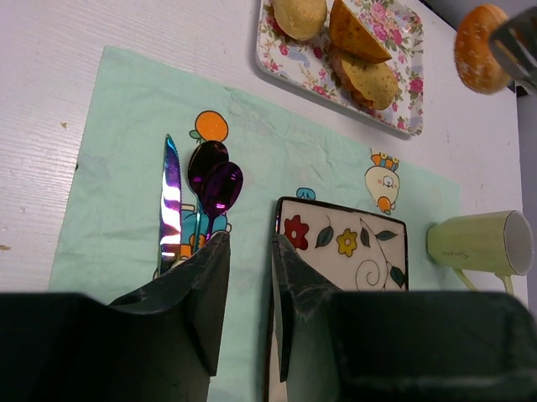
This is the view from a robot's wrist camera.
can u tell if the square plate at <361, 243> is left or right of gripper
I'm going with right.
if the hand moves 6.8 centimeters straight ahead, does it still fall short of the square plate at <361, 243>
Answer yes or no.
yes
